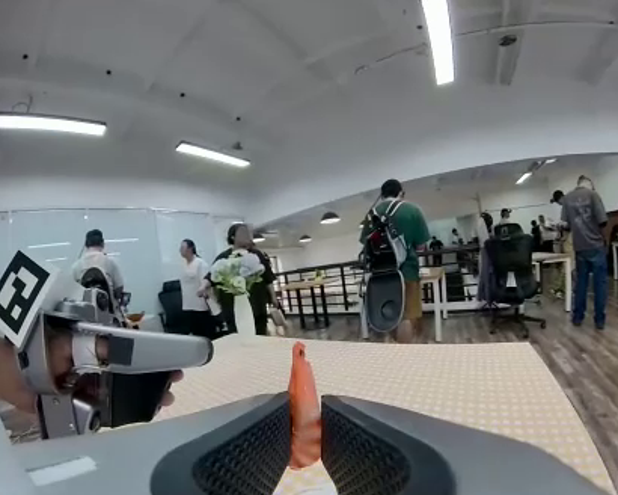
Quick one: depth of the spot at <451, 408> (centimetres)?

31.4 centimetres

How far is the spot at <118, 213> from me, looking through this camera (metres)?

2.847 metres

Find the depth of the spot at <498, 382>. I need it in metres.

0.339 metres

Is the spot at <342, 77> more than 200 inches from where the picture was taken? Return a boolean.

False

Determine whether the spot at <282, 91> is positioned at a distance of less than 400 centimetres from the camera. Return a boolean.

True

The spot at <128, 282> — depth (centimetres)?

277.5 centimetres

